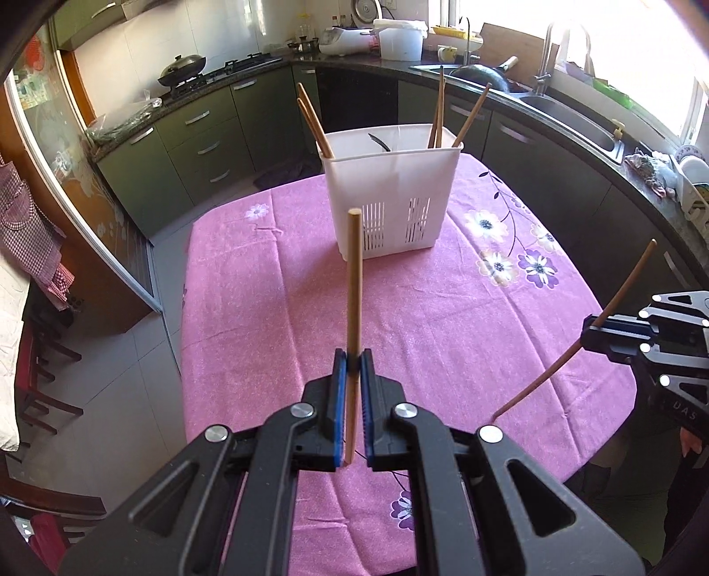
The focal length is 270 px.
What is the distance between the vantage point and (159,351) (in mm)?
1077

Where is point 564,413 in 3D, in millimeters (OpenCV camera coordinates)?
(251, 144, 223)

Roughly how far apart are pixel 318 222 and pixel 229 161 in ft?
4.847

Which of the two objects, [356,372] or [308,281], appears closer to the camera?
[356,372]

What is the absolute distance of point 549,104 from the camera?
66.2 cm

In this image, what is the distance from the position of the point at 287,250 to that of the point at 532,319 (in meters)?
0.349

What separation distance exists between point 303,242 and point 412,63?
41.97 inches

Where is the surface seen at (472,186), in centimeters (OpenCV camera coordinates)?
(22.3, -19.4, 44.2)

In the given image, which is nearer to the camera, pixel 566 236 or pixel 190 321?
pixel 190 321

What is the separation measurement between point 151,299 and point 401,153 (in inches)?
54.70

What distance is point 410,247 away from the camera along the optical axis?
1.163 ft

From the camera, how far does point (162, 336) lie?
3.683 feet

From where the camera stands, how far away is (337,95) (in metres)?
1.116

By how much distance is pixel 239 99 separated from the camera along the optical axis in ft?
3.927

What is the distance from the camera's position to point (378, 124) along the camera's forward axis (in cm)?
105.0

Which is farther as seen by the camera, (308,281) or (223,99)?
(223,99)

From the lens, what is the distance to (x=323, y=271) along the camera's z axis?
35.6 cm

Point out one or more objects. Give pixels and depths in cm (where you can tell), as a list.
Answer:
- white slotted utensil holder (390,195): 27.2 cm
- light wooden chopstick (355,275)
- pink tablecloth (275,310): 32.8 cm
- wok (183,69)
